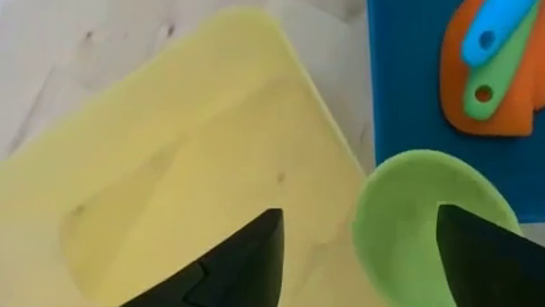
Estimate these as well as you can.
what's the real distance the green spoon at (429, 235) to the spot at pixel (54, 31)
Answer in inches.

~8.9 in

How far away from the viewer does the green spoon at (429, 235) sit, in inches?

~4.5 in

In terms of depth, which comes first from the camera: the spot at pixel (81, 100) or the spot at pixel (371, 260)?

the spot at pixel (371, 260)

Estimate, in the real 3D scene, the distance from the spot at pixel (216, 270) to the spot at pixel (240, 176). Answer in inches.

~5.2 in

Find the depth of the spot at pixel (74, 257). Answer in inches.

~9.1 in

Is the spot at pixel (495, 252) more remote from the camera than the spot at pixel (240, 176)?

no

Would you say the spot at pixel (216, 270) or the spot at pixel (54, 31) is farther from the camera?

the spot at pixel (54, 31)

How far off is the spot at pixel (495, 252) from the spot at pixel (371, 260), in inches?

~1.7 in

